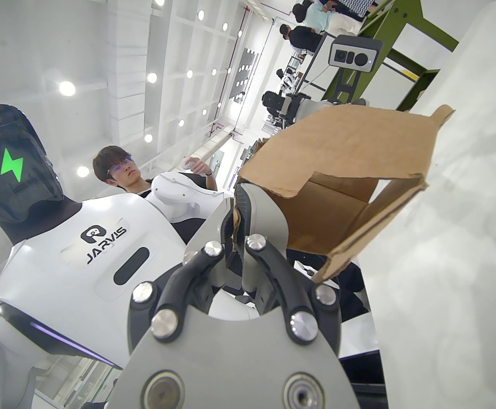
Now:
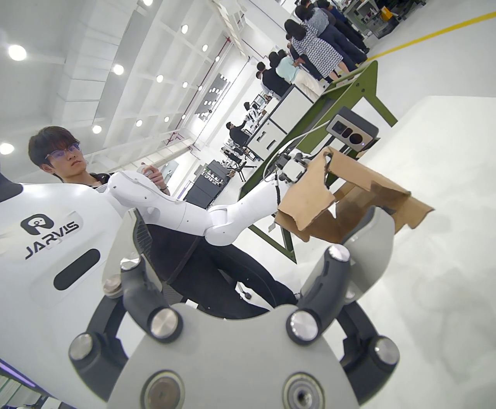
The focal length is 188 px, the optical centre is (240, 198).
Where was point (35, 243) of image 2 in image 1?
[93, 250]
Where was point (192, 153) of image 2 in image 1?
[234, 139]
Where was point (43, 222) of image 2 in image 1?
[98, 231]
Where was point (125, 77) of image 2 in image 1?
[160, 82]
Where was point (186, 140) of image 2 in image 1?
[227, 127]
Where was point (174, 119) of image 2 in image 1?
[211, 109]
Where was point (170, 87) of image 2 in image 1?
[201, 79]
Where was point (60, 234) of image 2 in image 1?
[112, 239]
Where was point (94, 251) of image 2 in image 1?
[144, 249]
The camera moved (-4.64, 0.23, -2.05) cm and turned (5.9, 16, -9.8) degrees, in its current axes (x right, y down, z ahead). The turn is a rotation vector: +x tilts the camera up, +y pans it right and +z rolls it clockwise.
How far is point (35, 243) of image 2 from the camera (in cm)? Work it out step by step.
Match in image 1: (93, 250)
Lens distortion: too large to triangulate
Estimated depth ≈ 21.4 cm
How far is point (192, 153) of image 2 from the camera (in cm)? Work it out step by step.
Match in image 1: (234, 139)
Lens distortion: small
With the camera's turn undone = (234, 139) rotated by (-5.9, -16, 9.8) degrees = (190, 153)
Parallax in x = 190 − 192 = -2 px, too small to triangulate
Estimated depth ≈ 571.6 cm
